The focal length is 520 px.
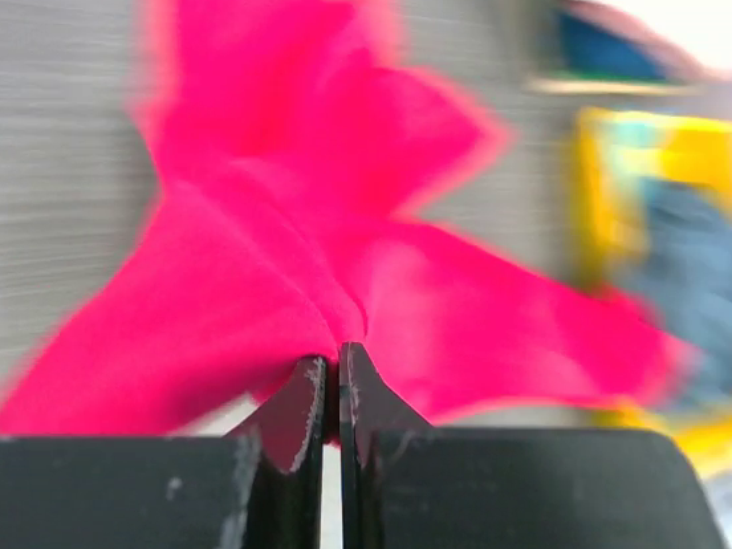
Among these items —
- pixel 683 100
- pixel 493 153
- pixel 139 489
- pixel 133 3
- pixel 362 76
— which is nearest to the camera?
pixel 139 489

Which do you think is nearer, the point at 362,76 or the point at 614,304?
the point at 362,76

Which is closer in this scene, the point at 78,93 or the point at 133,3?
the point at 78,93

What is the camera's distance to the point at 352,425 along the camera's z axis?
3.42 inches

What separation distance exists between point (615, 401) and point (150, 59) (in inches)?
20.22

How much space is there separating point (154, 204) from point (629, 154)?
1.604ft

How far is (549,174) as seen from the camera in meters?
0.60

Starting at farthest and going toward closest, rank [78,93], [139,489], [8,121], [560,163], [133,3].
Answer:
[560,163] > [133,3] > [78,93] > [8,121] > [139,489]

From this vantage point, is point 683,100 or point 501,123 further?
point 683,100

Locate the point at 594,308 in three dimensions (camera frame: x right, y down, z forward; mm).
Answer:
(229, 34, 526)

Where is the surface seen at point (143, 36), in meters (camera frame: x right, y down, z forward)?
(-0.172, -0.184, 0.400)

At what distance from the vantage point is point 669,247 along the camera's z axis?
1.765ft

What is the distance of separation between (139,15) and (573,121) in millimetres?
480

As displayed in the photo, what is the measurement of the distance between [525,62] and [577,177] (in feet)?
0.45

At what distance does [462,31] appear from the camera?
1.847 feet

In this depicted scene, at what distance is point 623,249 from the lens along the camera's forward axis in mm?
537

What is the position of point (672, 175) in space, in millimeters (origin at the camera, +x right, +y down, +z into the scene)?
(359, -115, 620)

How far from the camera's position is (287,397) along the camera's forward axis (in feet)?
0.33

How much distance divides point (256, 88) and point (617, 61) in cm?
38.1

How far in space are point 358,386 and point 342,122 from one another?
0.39m

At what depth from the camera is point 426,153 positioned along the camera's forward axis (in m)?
0.48

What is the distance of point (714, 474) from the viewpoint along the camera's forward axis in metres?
0.67

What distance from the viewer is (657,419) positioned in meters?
0.54
